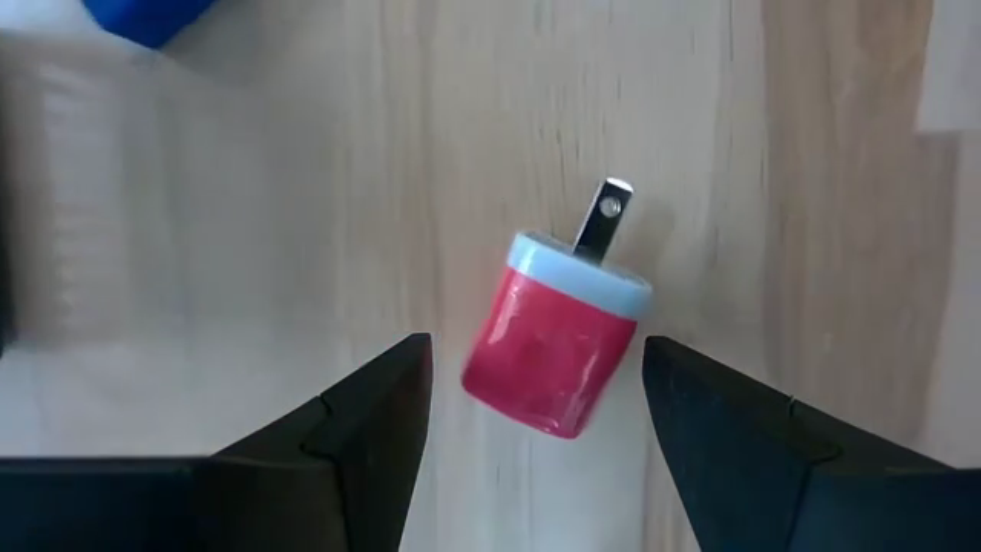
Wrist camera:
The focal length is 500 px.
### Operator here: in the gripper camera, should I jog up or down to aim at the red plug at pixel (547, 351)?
up

